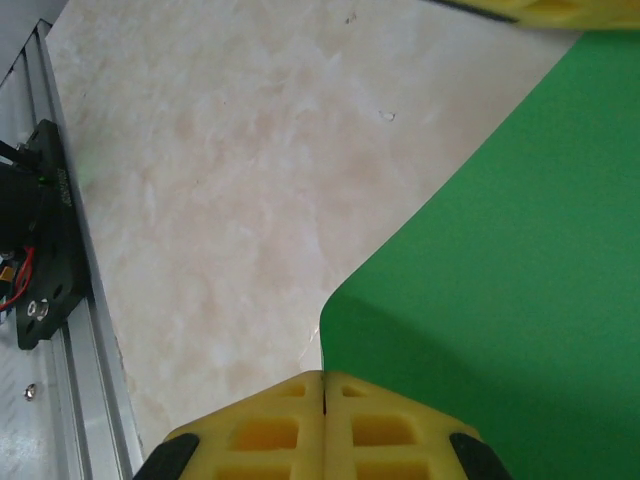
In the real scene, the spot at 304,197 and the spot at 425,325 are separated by 7 cm, point to point.
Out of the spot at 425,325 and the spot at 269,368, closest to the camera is the spot at 425,325.
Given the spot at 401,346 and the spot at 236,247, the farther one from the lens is the spot at 236,247.
